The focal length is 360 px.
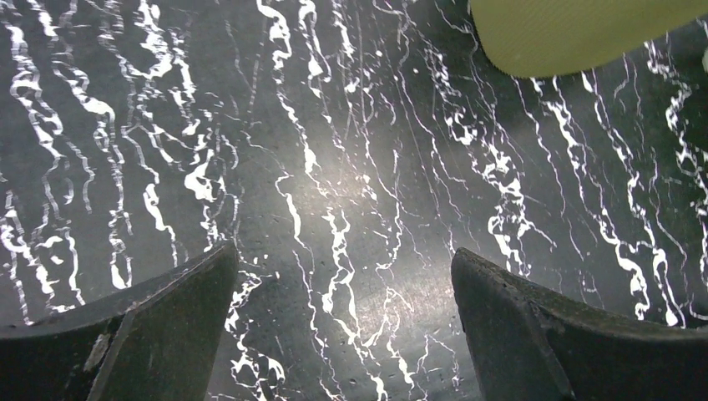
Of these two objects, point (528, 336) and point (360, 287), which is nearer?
point (528, 336)

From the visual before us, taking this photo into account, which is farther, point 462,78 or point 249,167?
point 462,78

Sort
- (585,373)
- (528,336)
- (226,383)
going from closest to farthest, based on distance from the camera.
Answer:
(585,373) < (528,336) < (226,383)

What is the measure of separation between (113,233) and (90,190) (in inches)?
2.08

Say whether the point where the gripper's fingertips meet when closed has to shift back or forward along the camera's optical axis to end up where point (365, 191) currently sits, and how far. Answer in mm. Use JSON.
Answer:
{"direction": "forward", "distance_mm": 269}

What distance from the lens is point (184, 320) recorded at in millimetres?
98

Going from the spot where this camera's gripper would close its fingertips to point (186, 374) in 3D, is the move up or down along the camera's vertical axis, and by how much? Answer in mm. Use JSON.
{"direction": "down", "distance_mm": 29}

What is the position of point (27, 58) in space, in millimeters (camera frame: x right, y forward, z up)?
(-349, 390, 159)

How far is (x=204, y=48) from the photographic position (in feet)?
1.352

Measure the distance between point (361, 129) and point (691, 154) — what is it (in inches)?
17.21

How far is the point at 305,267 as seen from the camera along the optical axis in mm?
404

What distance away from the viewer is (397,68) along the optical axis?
43.5cm

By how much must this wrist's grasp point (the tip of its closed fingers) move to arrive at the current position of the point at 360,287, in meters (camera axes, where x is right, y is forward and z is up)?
(0.016, 0.259, -0.076)

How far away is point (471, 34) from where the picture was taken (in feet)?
1.476

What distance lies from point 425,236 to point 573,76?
286 mm

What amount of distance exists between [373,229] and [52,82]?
1.280 feet

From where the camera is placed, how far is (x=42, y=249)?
375 mm

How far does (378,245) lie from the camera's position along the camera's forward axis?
1.360 ft

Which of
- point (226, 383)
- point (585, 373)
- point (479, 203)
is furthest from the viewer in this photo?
point (479, 203)

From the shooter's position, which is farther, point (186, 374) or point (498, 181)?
point (498, 181)

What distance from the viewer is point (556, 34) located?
357 mm

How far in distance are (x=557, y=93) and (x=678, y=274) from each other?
27.6 cm

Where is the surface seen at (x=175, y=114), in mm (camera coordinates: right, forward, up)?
(-192, 402, 100)

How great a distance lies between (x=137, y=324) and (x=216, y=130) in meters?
0.364

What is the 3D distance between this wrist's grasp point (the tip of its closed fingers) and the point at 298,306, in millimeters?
272

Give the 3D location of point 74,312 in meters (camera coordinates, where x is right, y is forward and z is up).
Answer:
(-0.061, 0.079, -0.024)

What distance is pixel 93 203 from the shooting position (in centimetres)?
38.5
